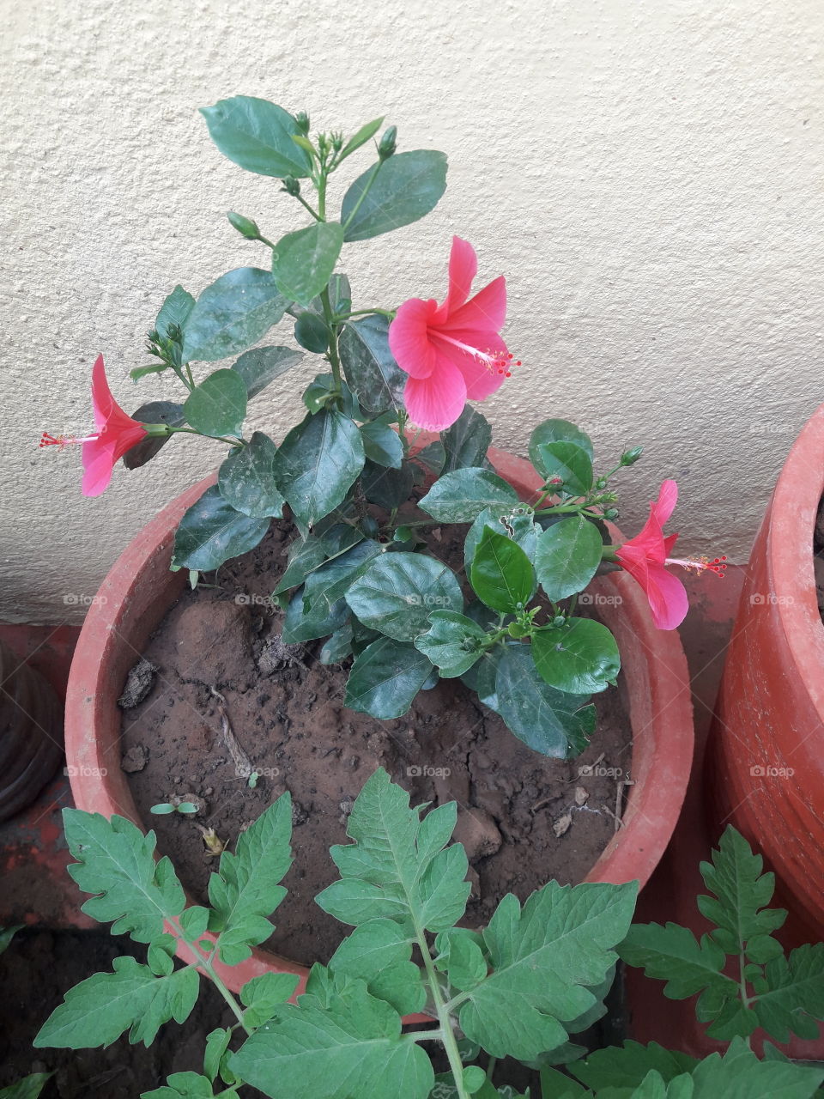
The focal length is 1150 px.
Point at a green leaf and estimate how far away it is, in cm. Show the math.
Position in the image: (545, 965)
Edges: (483, 1047), (633, 882)
Size in the image = sqrt((633 - 483)^2 + (1047 - 882)^2) = 223 px
Real size ≈ 9.0 cm
Depth = focal length * real size / size in the image = 1150 * 9.0 / 223 = 46.4 cm
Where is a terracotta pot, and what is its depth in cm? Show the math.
Position in the image: (158, 591)
Edges: (75, 665), (690, 731)
Size in the image = sqrt((690 - 75)^2 + (731 - 665)^2) = 619 px
Real size ≈ 34.9 cm
Depth = focal length * real size / size in the image = 1150 * 34.9 / 619 = 64.8 cm
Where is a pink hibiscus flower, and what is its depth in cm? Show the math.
Position in the image: (451, 344)
Edges: (428, 430), (473, 247)
Size in the image = sqrt((473 - 428)^2 + (430 - 247)^2) = 188 px
Real size ≈ 7.9 cm
Depth = focal length * real size / size in the image = 1150 * 7.9 / 188 = 48.3 cm
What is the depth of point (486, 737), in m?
0.663
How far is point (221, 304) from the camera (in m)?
0.476
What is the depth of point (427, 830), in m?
0.496
